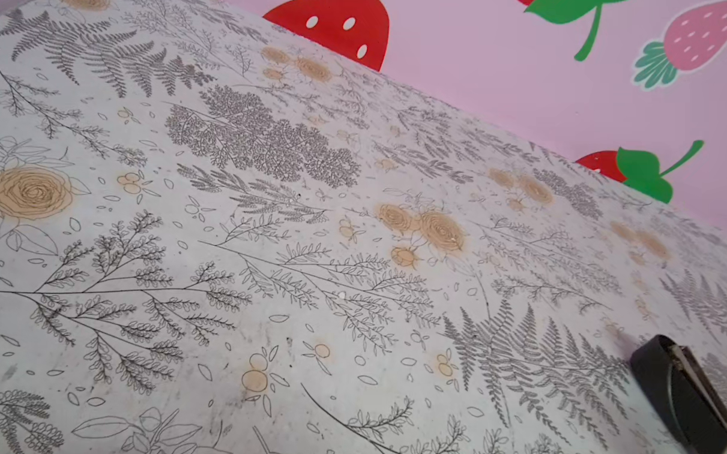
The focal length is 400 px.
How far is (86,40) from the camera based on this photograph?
31.8 centimetres

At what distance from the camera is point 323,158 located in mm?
341

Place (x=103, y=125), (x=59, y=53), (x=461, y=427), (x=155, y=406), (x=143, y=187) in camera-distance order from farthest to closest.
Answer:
(x=59, y=53) → (x=103, y=125) → (x=143, y=187) → (x=461, y=427) → (x=155, y=406)

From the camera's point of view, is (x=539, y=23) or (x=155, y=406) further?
(x=539, y=23)

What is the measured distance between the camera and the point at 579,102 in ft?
1.847

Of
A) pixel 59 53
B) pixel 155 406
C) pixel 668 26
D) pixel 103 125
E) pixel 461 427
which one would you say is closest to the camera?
pixel 155 406

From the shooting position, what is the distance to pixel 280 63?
425 mm

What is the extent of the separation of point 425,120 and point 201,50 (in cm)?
23.8

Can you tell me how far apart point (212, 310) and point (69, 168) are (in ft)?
0.405

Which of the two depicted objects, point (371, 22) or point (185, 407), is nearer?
point (185, 407)

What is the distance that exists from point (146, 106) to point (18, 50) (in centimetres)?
9.5

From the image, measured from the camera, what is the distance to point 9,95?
0.244 meters

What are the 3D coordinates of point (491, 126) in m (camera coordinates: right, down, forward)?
(0.150, -0.108, 0.534)

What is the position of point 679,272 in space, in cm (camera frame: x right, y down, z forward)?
(32.5, 4.9, 46.8)

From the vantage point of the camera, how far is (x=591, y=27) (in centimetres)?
51.8

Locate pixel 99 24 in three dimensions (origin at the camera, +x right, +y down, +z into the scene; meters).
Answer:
(-0.227, -0.161, 0.341)

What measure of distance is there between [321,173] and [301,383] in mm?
173

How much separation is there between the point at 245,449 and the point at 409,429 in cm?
8.7

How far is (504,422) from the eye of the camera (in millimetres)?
234

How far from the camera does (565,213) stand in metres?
0.453

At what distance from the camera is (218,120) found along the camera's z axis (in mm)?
318
